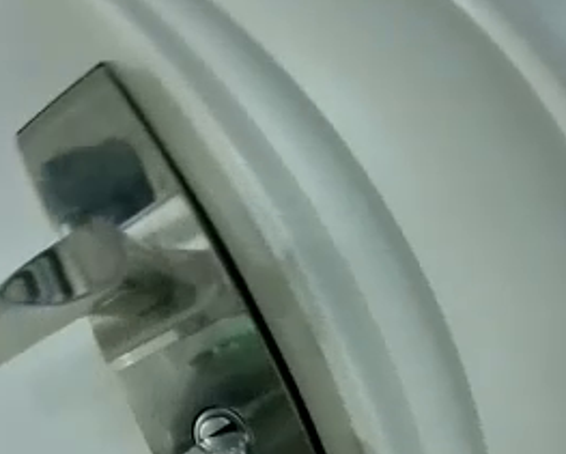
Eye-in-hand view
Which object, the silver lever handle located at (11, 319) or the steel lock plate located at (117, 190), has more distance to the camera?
The more distant is the steel lock plate.
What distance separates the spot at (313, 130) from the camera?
It's 5 inches away.
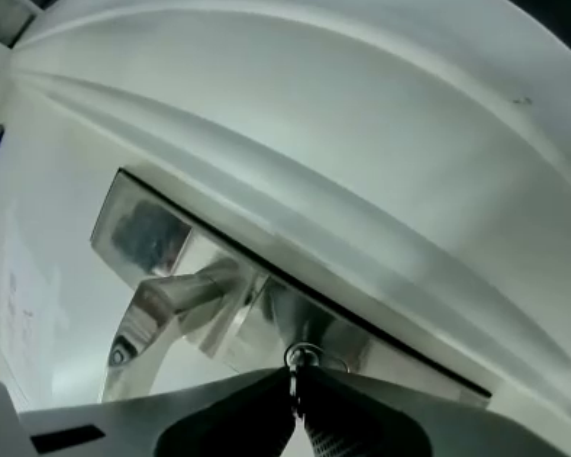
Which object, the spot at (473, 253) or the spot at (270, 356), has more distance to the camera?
The more distant is the spot at (270, 356).
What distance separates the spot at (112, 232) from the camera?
It's 6 inches away.
